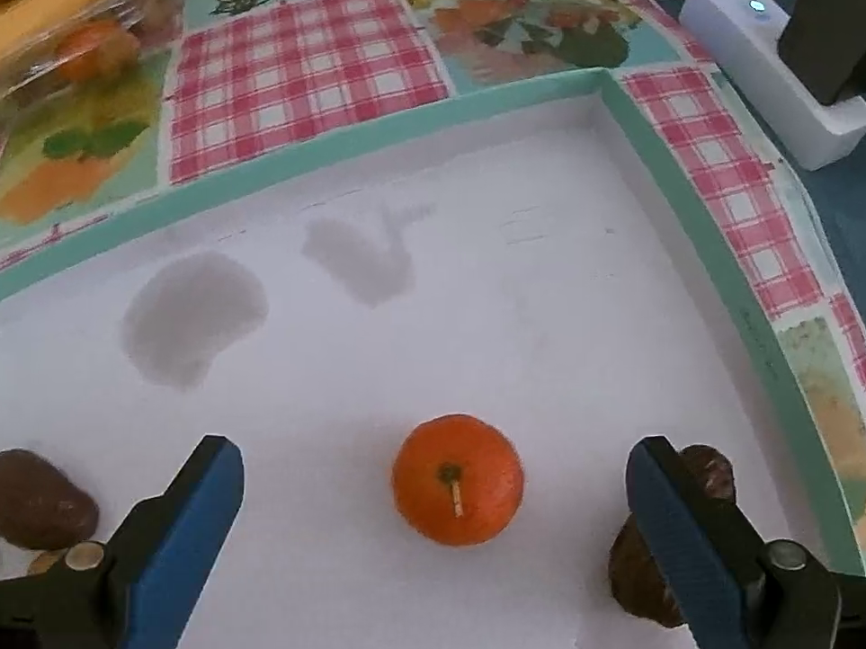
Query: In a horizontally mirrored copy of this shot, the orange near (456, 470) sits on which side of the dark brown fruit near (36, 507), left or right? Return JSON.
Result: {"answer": "left"}
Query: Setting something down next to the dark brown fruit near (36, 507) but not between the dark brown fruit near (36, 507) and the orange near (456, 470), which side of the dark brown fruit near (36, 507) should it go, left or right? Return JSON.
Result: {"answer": "left"}
